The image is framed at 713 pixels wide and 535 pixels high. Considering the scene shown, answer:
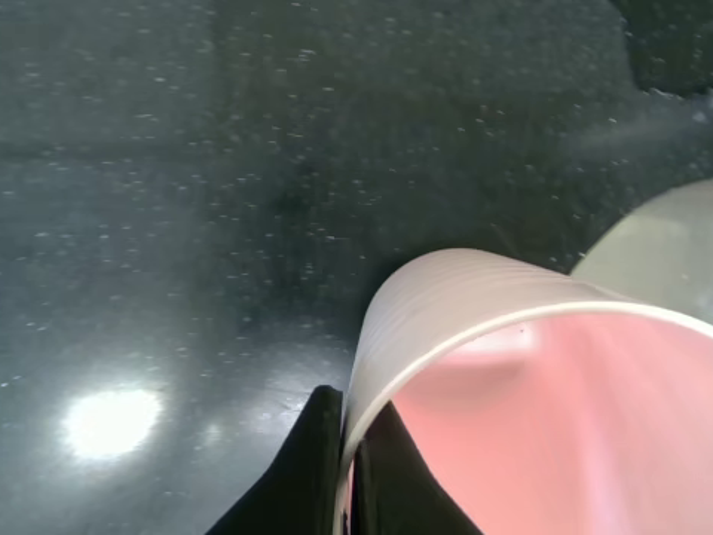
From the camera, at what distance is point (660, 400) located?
11.2 cm

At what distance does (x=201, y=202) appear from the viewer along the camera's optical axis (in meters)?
0.15

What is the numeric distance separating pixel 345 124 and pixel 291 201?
0.103 ft

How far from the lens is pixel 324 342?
16.7cm

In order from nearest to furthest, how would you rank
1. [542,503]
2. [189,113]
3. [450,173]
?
[542,503], [189,113], [450,173]

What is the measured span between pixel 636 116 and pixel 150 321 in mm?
187

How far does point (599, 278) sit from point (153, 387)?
0.16 metres

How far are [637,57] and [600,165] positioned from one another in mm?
40

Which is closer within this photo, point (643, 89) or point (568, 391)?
point (568, 391)

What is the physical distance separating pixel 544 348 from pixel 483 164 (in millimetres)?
66

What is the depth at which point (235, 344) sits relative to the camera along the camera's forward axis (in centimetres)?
16.0

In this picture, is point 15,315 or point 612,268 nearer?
point 15,315

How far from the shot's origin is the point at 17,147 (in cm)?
13.8

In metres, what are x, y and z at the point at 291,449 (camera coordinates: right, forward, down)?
(-0.010, 0.074, 0.028)

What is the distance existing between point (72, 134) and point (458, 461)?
0.15 m

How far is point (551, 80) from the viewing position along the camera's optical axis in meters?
0.17

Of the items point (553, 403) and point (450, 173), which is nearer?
point (553, 403)

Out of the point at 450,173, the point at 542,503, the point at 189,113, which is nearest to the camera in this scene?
the point at 542,503

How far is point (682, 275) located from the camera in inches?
7.28

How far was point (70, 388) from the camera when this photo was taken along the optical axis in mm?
150

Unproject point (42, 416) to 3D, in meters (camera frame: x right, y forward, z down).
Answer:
(-0.102, 0.149, 0.049)

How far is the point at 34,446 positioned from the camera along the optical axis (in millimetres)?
149

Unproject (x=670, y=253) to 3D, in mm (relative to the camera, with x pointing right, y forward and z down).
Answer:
(117, 187, -5)
